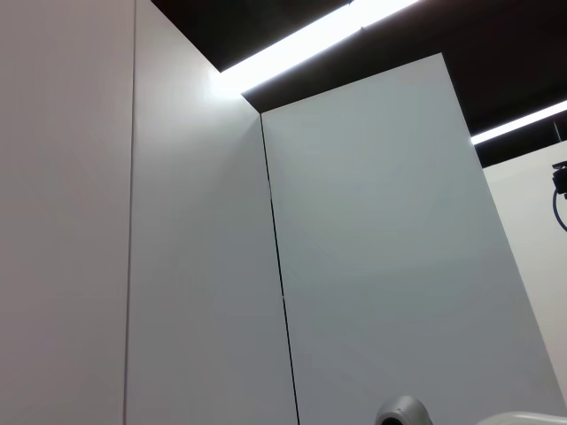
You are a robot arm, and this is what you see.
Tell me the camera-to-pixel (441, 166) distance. about 3.2 feet
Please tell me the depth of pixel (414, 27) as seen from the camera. about 8.6 feet
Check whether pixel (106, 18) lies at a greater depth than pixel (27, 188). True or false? true
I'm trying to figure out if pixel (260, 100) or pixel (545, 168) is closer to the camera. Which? pixel (545, 168)
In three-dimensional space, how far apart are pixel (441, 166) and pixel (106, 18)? about 2.0 feet
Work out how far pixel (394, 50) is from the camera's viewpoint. about 9.0 feet
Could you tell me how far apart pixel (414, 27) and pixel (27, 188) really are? about 8.0 feet
